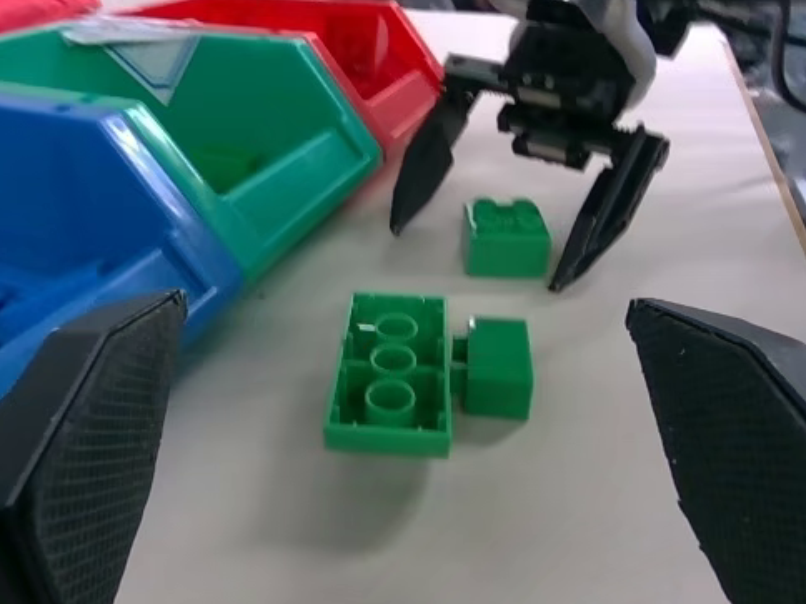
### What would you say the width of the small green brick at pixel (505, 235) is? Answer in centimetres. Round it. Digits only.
3

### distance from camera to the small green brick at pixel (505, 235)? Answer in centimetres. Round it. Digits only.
26

